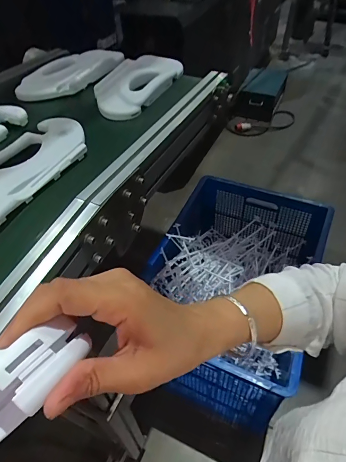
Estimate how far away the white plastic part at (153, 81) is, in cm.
71.1
